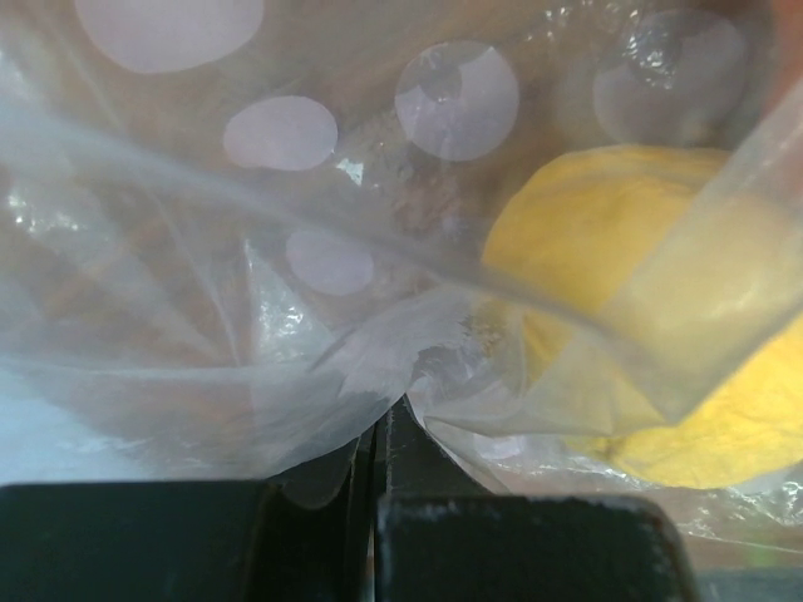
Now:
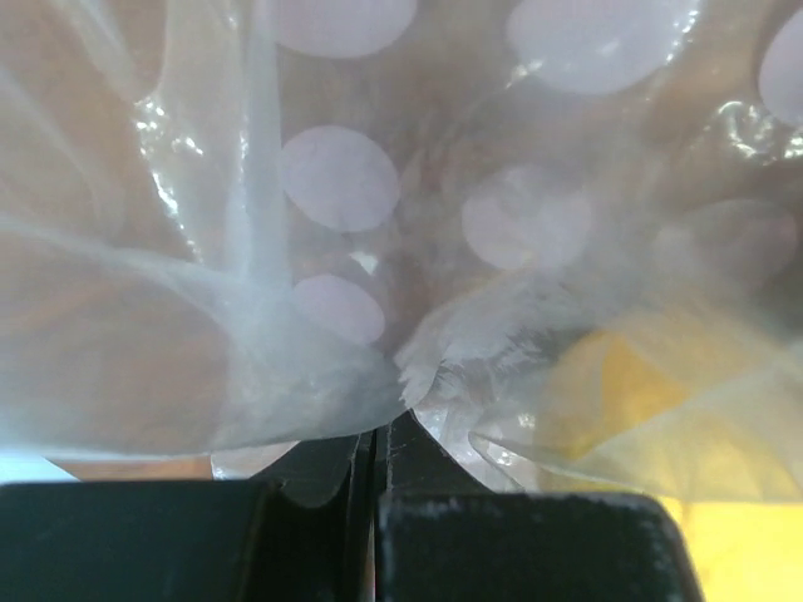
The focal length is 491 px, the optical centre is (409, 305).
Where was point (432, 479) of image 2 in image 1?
on the gripper
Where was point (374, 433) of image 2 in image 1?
on the gripper
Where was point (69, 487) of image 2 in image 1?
on the gripper
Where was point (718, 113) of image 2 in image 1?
out of view
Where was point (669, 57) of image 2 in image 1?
out of view
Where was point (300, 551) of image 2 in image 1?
on the gripper
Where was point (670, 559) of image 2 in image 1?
on the gripper
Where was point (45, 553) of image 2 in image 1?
on the gripper
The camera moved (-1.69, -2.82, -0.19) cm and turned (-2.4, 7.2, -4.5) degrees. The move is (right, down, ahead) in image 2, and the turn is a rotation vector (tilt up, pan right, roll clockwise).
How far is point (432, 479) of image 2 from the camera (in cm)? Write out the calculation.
Match in image 1: it moves with the camera, so can't triangulate
Estimated depth ≈ 7.7 cm
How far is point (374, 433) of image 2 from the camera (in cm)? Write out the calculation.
Match in image 1: it moves with the camera, so can't triangulate
Estimated depth ≈ 10.0 cm
